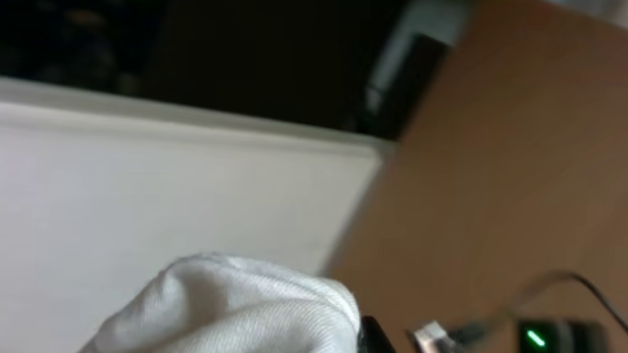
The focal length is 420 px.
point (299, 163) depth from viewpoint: 73.0 centimetres.
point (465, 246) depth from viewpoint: 78.9 centimetres.
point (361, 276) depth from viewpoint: 95.2 centimetres.
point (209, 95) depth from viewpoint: 68.4 centimetres.
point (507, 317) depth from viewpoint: 72.6 centimetres.
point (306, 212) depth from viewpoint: 83.5 centimetres.
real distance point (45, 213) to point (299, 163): 38.0 centimetres.
